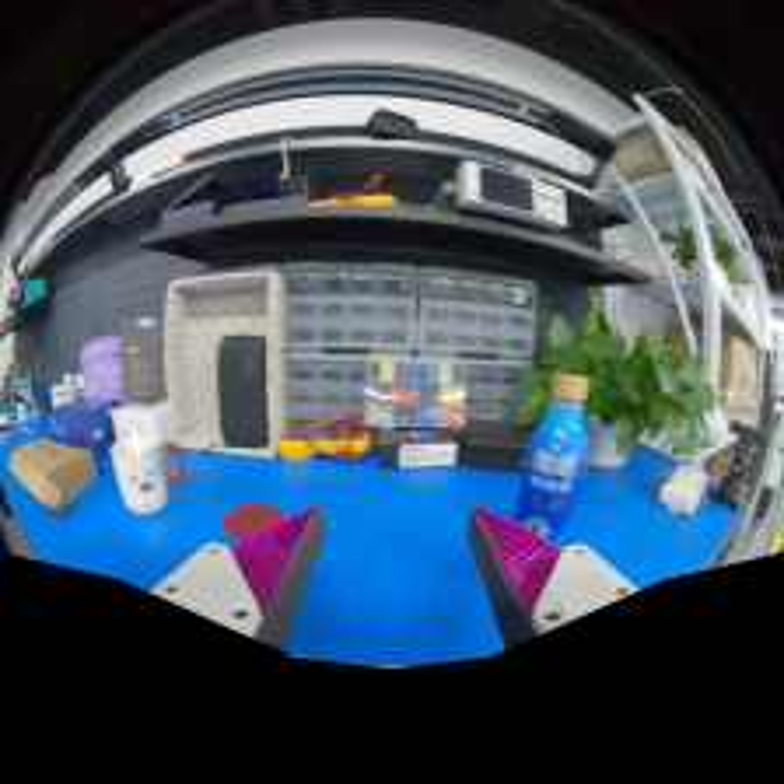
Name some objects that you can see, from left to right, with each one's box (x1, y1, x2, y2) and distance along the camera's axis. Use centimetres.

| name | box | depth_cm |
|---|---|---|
| colorful parts organizer box | [164, 273, 284, 458] | 55.3 |
| black speaker | [217, 336, 270, 448] | 52.6 |
| red round coaster | [224, 504, 287, 542] | 34.5 |
| colorful parts organizer box | [364, 357, 466, 430] | 59.6 |
| blue bottle | [514, 374, 588, 539] | 22.0 |

